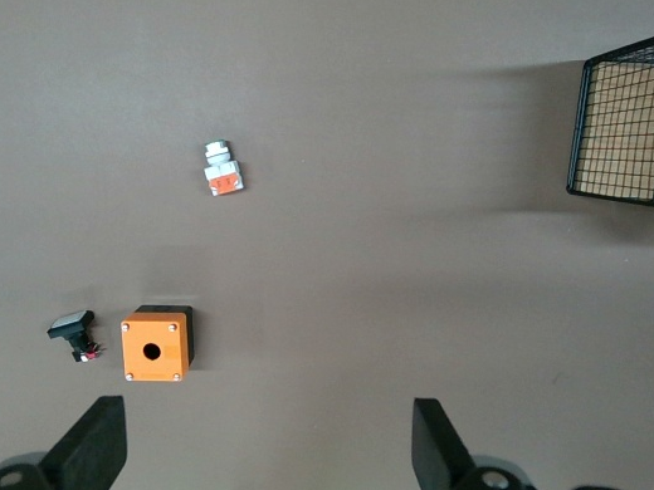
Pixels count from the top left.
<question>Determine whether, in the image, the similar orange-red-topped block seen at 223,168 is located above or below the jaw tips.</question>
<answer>The similar orange-red-topped block seen at 223,168 appears above the jaw tips in the image.</answer>
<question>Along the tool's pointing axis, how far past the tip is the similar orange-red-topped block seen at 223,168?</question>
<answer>I'd say 0.427 m.</answer>
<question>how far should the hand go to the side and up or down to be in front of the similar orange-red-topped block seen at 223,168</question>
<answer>Move 0.081 m to the left and 0.112 m up to align with the similar orange-red-topped block seen at 223,168.</answer>
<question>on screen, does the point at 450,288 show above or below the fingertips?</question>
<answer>The point at 450,288 appears above the fingertips in the image.</answer>
